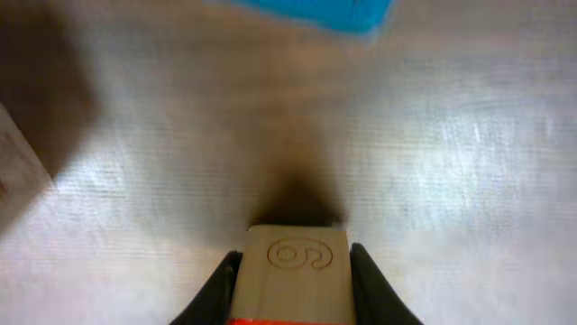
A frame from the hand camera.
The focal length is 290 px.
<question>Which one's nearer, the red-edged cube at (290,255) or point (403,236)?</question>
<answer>The red-edged cube at (290,255).</answer>
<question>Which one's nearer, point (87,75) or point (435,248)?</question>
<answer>Point (87,75).</answer>
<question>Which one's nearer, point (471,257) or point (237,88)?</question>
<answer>Point (237,88).</answer>
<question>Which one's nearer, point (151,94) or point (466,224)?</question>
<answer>Point (151,94).</answer>
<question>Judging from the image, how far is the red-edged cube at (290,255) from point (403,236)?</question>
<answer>Approximately 47mm.</answer>
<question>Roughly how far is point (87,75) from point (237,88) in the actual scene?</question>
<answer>Approximately 35mm.</answer>
